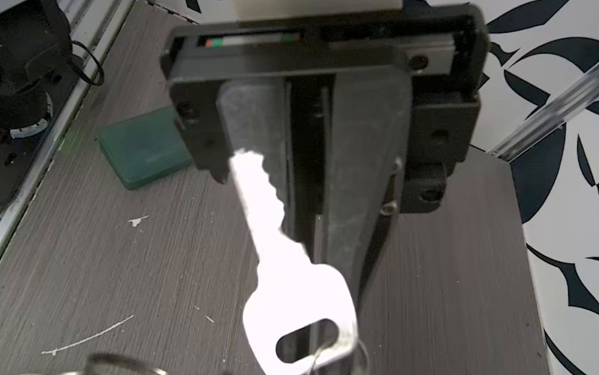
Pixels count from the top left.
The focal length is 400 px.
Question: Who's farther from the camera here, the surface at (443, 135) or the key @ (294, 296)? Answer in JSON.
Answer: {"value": "surface at (443, 135)"}

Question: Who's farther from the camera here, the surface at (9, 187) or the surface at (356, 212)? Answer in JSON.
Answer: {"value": "surface at (9, 187)"}

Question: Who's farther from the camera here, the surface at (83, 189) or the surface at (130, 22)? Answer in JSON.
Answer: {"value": "surface at (130, 22)"}

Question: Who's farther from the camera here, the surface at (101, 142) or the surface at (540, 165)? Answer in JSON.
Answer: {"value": "surface at (540, 165)"}

